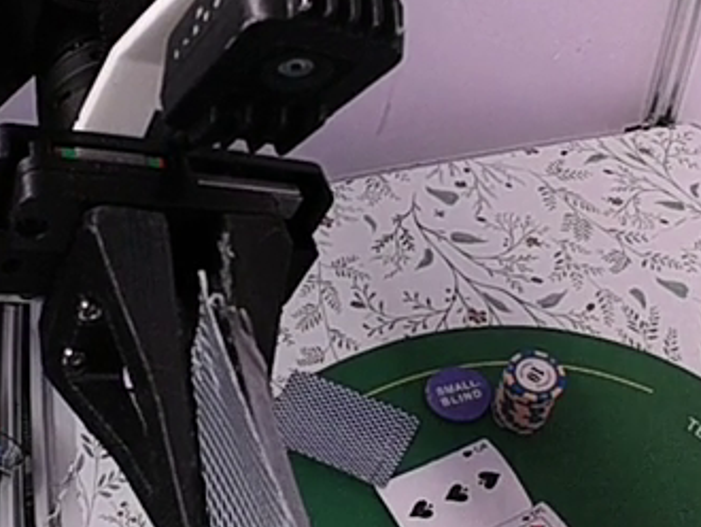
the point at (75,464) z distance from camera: 45.3 cm.
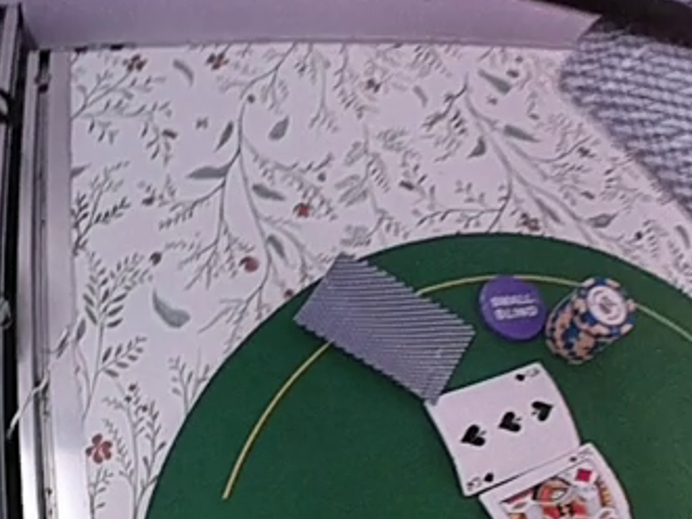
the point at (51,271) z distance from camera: 39.7 cm.
